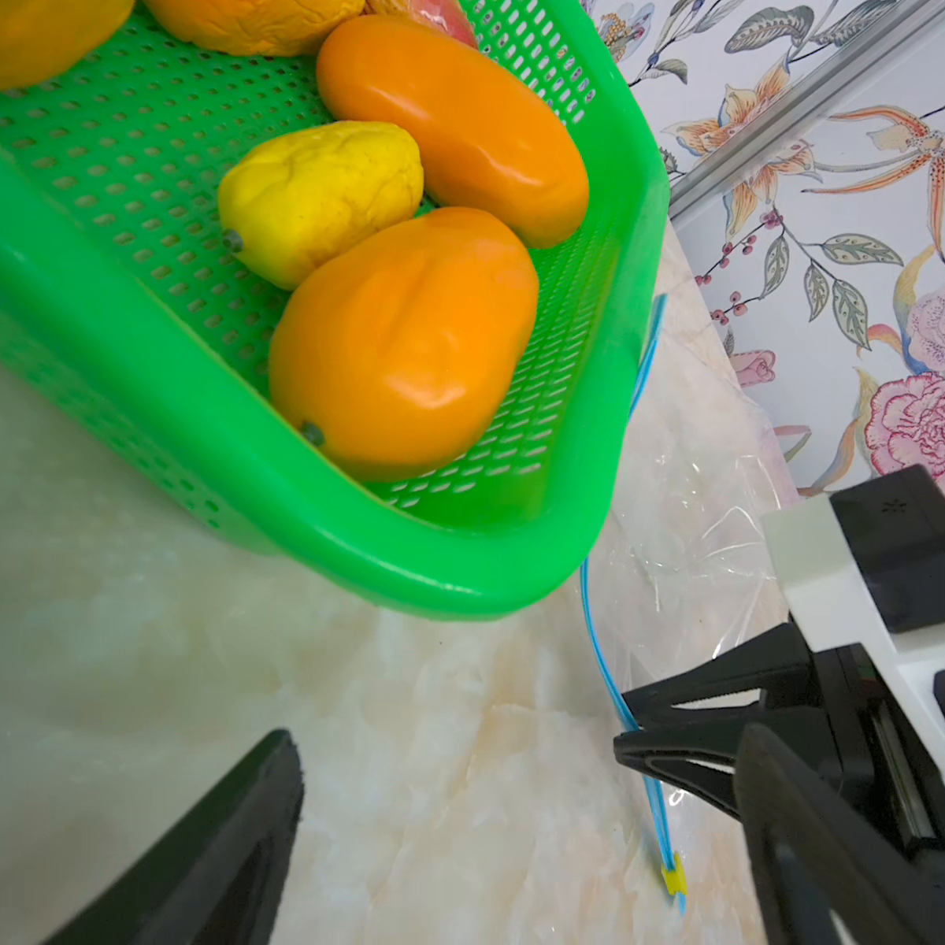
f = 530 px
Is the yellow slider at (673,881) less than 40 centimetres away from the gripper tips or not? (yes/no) Yes.
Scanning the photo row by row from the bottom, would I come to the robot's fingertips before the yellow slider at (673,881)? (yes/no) No.
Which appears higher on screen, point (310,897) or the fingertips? The fingertips.
